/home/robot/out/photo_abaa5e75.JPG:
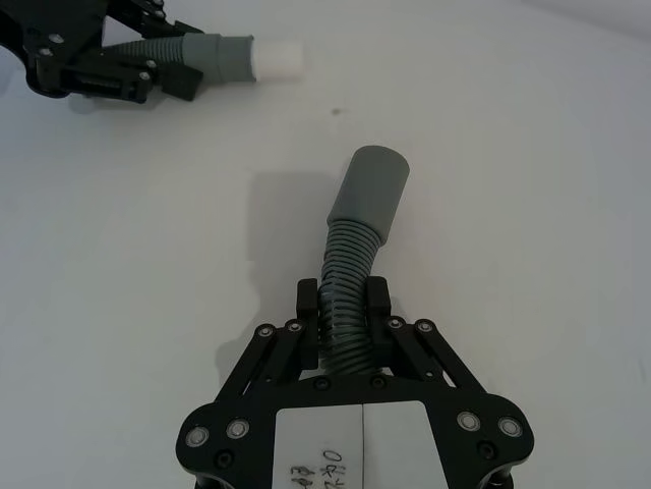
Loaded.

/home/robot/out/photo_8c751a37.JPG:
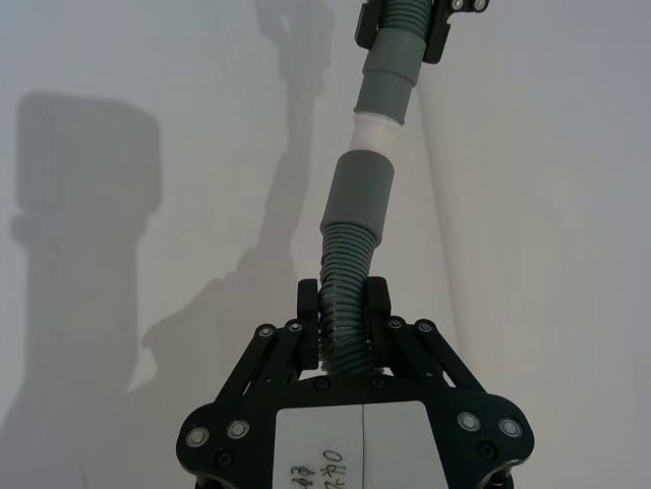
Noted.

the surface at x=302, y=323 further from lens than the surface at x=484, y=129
no

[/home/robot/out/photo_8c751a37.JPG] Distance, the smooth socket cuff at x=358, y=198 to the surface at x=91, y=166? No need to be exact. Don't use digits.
eleven centimetres

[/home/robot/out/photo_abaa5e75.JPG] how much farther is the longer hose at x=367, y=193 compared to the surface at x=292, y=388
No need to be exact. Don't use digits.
six centimetres

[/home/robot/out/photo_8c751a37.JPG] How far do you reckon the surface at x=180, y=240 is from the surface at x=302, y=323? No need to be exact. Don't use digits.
eight centimetres

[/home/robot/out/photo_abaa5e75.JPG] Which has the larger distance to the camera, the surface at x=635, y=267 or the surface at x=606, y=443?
the surface at x=635, y=267

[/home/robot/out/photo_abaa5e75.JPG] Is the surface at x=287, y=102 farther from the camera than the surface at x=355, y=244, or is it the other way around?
the surface at x=287, y=102

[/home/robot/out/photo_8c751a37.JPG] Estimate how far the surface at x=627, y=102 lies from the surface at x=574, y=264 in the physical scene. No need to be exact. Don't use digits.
fifteen centimetres

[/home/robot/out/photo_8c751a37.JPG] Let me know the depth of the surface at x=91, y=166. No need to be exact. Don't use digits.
seventeen centimetres

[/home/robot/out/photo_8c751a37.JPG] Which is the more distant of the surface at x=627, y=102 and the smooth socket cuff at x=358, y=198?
the surface at x=627, y=102

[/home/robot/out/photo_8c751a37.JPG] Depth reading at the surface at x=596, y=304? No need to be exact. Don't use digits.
thirty-six centimetres

